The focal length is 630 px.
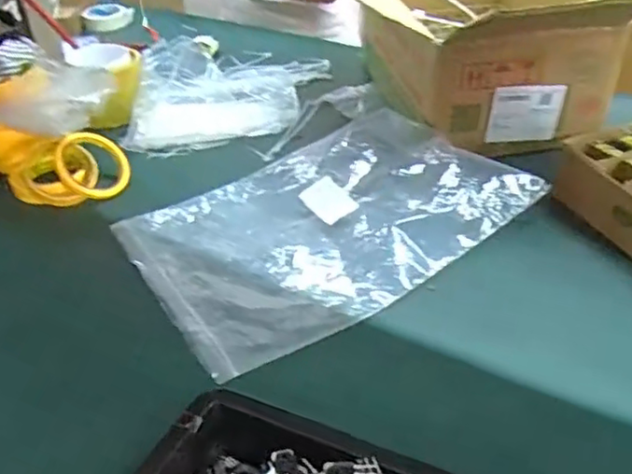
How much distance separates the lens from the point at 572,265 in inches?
26.29

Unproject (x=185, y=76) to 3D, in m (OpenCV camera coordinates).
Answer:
(-0.217, -0.266, 1.052)

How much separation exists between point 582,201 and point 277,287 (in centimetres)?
36.2

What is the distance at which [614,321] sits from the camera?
2.012 ft

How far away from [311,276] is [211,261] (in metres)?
0.117

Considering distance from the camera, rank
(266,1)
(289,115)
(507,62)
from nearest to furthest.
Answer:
(507,62)
(289,115)
(266,1)

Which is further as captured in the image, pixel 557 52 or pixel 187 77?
pixel 187 77

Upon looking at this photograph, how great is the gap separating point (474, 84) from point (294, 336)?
41.7 centimetres

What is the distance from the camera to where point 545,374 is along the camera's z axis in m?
0.575

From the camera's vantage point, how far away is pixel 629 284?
2.112 ft

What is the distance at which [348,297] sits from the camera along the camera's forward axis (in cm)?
66.0

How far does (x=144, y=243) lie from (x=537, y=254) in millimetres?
442

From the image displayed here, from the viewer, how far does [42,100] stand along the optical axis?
0.832m

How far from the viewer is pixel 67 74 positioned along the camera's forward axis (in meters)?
0.827

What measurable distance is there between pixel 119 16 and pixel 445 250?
1076 millimetres

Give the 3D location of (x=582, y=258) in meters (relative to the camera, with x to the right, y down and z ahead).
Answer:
(0.287, 0.024, 0.674)

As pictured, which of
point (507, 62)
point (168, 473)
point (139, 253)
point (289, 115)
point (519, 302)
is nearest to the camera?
point (168, 473)

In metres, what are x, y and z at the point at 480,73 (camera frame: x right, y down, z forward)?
(0.209, -0.208, 0.798)

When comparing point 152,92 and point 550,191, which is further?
point 152,92

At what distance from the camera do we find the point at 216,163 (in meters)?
0.926

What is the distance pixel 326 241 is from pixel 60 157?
372 mm

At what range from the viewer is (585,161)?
2.354 ft
